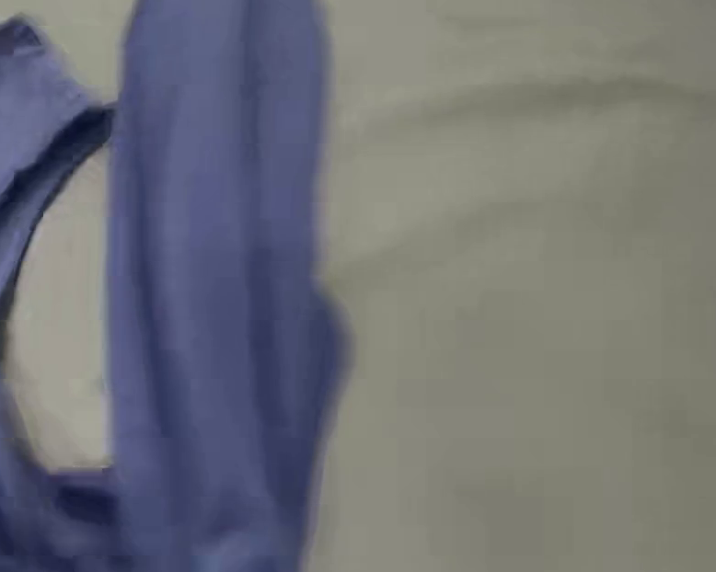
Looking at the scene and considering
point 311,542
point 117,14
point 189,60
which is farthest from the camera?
point 117,14

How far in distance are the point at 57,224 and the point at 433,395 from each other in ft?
0.489

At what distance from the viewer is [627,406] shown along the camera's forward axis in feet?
0.559

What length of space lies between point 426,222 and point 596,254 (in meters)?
0.074

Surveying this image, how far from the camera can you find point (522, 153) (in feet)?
0.779

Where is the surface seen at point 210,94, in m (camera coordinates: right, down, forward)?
(-0.053, -0.075, 0.189)

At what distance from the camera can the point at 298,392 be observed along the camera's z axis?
153mm

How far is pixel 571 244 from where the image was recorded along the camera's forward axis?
209 millimetres

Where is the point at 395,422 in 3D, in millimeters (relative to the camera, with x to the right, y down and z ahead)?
(11, 40, 153)

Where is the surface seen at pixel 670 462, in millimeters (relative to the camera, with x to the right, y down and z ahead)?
(114, 55, 161)

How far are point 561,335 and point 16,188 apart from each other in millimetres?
218

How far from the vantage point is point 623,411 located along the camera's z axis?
0.555ft

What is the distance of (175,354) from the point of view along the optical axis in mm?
144

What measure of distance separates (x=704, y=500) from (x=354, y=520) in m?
0.132

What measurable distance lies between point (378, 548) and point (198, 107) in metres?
0.163

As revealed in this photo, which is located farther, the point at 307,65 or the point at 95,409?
the point at 307,65

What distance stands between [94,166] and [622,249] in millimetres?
220

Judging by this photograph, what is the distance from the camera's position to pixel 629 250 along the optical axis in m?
0.216

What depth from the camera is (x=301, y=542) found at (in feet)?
0.418

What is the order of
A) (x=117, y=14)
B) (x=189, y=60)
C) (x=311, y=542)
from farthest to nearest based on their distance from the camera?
(x=117, y=14) → (x=189, y=60) → (x=311, y=542)

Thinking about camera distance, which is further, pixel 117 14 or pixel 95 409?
pixel 117 14

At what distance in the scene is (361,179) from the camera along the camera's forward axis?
0.679ft

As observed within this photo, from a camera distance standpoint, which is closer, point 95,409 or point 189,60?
point 95,409
